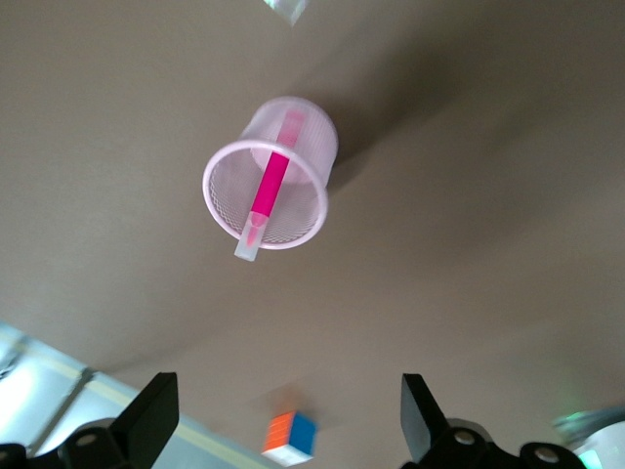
Comparing how far the spot at pixel (x=434, y=345) and the spot at pixel (x=518, y=65) are from the camera, the farther is the spot at pixel (x=434, y=345).
The spot at pixel (x=462, y=400) sits 0.56 m from the camera.
The photo places the spot at pixel (x=515, y=131) at a depth of 0.30 m.
The spot at pixel (x=593, y=339) sits 0.43 m from the camera.
The spot at pixel (x=601, y=366) lies at roughly 0.46 m from the camera.
In this image, the depth of the spot at pixel (x=419, y=380) is roughly 0.14 m.
The distance from the spot at pixel (x=593, y=339) to the spot at pixel (x=434, y=345) is 0.18 m.
